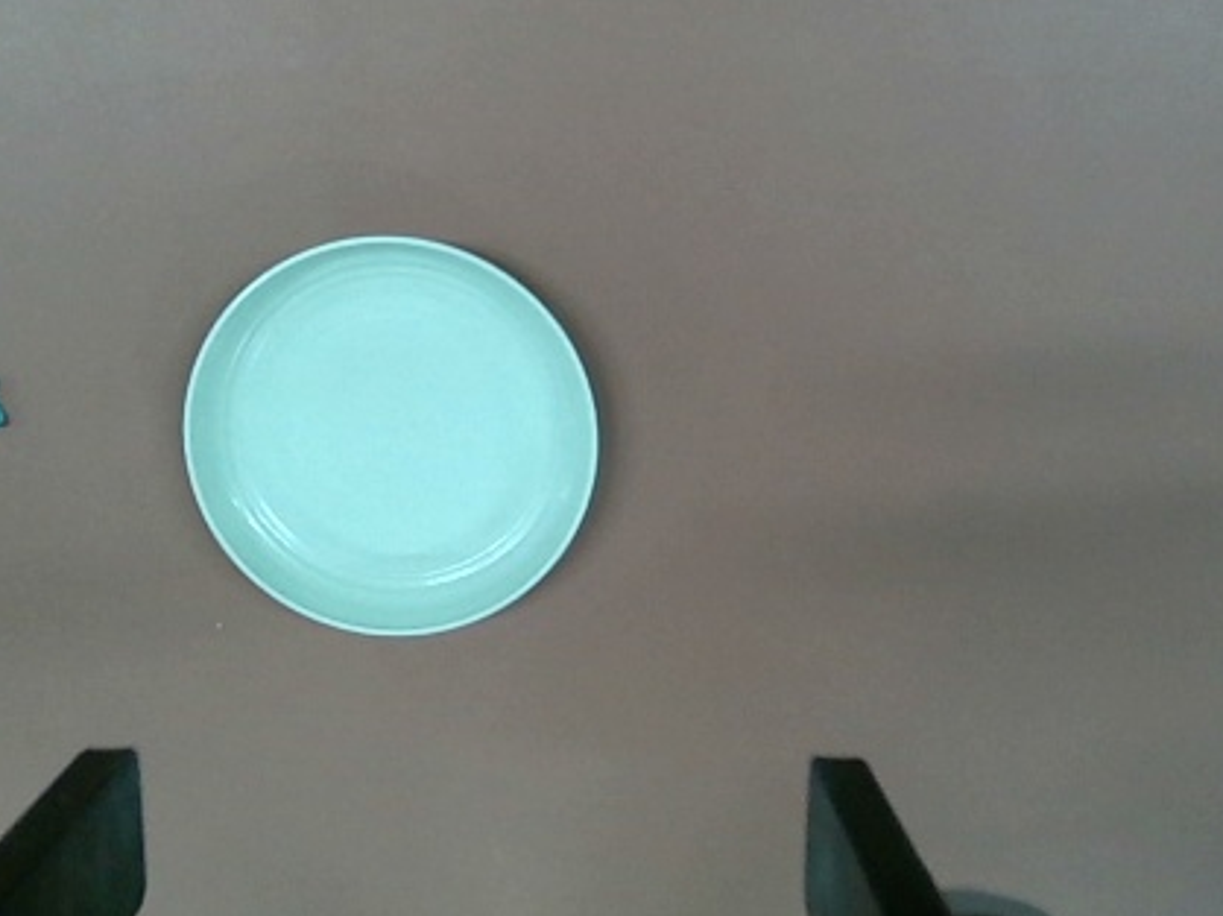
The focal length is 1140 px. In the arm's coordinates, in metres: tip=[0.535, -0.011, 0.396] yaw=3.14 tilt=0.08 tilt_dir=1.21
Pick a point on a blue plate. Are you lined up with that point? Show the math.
Blue plate: pixel (387, 417)
Spot straight below the gripper: (550, 347)
Gap right in the image ≈ -0.082 m
Gap up in the image ≈ -0.036 m
Image right, in the arm's axes = (cos(yaw), sin(yaw)) = (cos(3.14), sin(3.14)) = (-1.000, 0.002)
Image up, in the arm's axes = (-sin(yaw), cos(yaw)) = (-0.002, -1.000)
Move = gap right × image right + gap up × image up = -0.082 × (-1.000, 0.002) + (-0.036) × (-0.002, -1.000) = (0.082, 0.036) m
Target = tip + move = (0.535, -0.011) + (0.082, 0.036) = (0.617, 0.025) m
Length of the move = √(0.082² + 0.036²) = 0.090 m
Lined up (within 0.02 m)? 0.090 ≥ 0.02, so no
